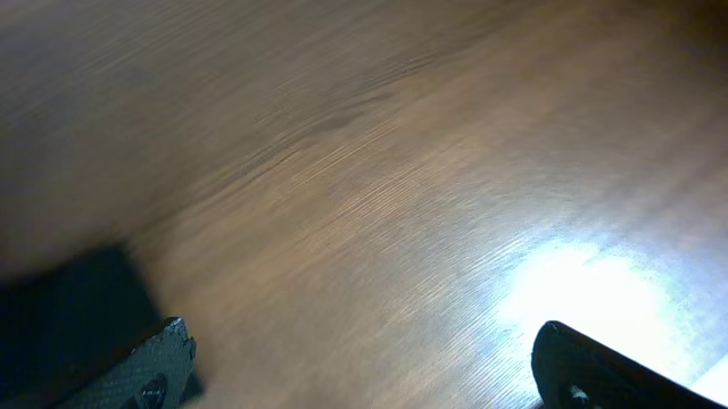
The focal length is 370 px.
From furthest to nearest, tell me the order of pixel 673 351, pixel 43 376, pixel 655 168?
pixel 655 168
pixel 673 351
pixel 43 376

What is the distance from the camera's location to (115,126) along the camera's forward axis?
351 millimetres

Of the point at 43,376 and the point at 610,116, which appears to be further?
the point at 610,116

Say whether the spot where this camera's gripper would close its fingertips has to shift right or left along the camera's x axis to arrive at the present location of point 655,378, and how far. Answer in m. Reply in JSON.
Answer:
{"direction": "right", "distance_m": 0.051}

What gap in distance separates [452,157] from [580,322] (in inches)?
7.60

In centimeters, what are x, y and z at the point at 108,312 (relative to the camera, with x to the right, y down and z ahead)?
(-22.1, 9.6, 32.1)

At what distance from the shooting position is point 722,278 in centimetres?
35.0

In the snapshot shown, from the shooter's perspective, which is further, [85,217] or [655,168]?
[655,168]

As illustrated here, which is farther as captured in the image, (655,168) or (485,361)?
(655,168)

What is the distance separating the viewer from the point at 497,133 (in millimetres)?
365

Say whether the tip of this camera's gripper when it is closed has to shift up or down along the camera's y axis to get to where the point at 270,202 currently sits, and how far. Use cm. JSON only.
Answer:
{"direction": "up", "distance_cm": 3.5}

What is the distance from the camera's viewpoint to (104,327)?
0.32 m

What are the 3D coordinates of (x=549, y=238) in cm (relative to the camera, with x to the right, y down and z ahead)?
(18.0, 3.3, 34.9)

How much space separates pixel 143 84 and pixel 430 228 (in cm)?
31.2

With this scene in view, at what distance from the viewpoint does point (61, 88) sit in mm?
356

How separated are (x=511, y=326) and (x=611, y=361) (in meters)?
0.29

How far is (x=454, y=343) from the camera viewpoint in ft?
1.08

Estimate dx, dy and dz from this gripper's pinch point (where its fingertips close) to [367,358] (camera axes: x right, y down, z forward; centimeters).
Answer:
(0.7, 10.2, 22.9)

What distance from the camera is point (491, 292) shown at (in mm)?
338

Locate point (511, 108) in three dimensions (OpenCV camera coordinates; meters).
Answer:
(0.152, -0.096, 0.371)

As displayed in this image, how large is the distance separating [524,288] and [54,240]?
1.416ft

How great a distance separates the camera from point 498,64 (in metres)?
0.38

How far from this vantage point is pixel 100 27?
368mm

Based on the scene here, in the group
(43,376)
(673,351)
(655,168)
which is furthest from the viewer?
(655,168)

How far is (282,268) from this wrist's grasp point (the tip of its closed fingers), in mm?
251

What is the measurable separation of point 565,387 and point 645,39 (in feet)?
1.50

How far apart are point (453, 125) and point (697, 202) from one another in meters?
0.25
